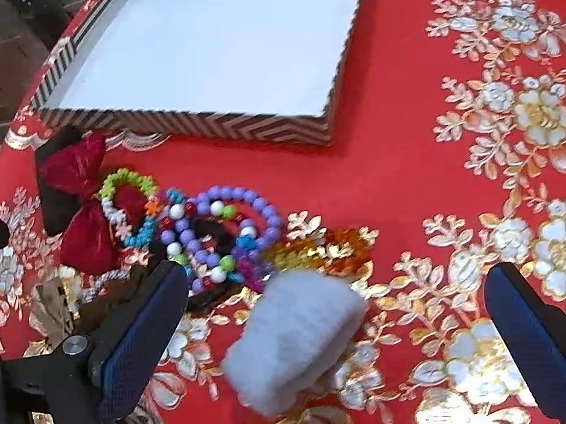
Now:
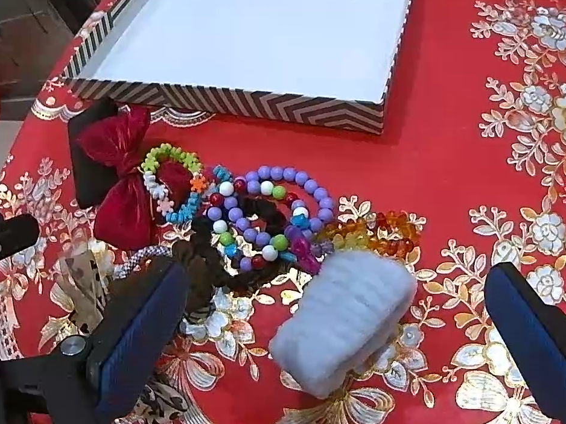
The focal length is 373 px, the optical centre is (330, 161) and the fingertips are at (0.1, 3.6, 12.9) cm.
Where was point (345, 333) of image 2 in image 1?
[292, 353]
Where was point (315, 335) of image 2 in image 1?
[264, 355]
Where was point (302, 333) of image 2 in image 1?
[251, 353]
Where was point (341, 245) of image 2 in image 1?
[283, 266]
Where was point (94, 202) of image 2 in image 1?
[61, 229]
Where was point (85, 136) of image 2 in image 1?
[47, 165]
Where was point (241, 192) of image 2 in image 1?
[191, 213]
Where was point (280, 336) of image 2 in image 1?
[231, 357]
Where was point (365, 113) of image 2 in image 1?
[309, 126]
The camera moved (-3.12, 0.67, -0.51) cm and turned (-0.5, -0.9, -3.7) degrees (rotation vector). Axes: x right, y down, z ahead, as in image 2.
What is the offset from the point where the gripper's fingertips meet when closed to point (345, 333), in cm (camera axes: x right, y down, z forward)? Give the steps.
Match in image 1: (292, 353)
Lens distortion: too large to triangulate
Depth by eye ~ 16.7 cm
Right of the camera ~ 0.7 cm
Down from the camera ~ 8.3 cm
Offset = (right, down, depth) - fingertips = (0.7, 8.3, 16.7) - (0.1, 3.6, 12.9) = (0.6, 4.7, 3.8) cm
Between the fingers? no
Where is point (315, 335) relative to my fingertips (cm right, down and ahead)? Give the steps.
Match in image 1: (264, 355)
Lens distortion: too large to triangulate
Depth by eye ~ 16.9 cm
Right of the camera ~ -0.7 cm
Down from the camera ~ 8.5 cm
Offset = (right, down, depth) - fingertips = (-0.7, 8.5, 16.9) - (0.1, 3.6, 12.9) = (-0.8, 4.9, 4.0) cm
Between the fingers? no
